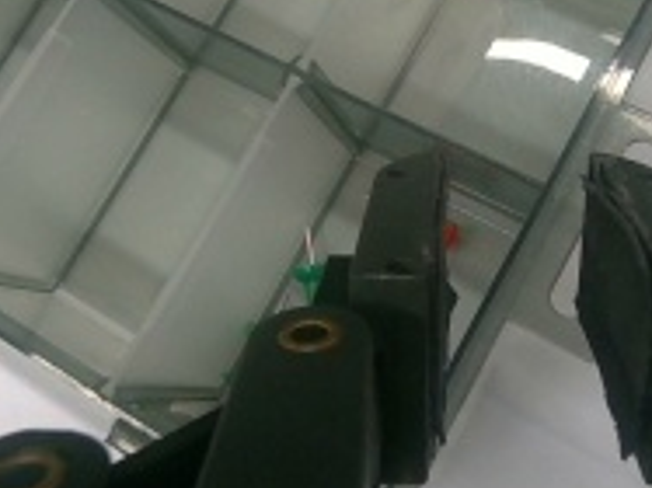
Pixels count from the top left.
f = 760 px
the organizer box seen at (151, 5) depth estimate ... 0.148 m
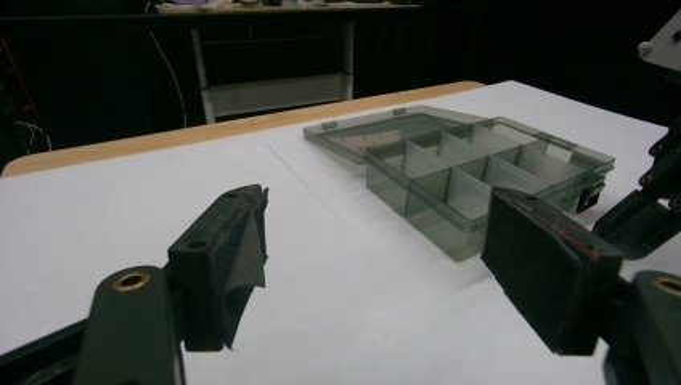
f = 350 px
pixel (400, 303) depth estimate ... 0.296 m
